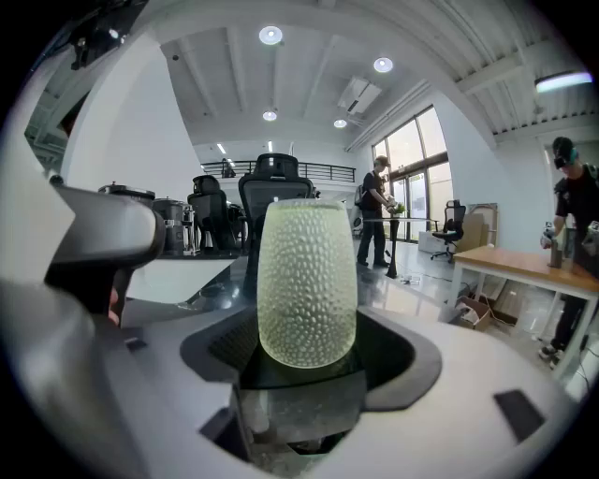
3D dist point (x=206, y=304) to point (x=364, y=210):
208 cm
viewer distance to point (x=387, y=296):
17 cm
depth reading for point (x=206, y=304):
15 cm
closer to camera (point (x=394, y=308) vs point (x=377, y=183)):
point (x=394, y=308)
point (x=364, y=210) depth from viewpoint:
190 cm
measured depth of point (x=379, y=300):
16 cm
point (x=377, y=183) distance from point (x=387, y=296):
192 cm
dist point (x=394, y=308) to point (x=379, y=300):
2 cm
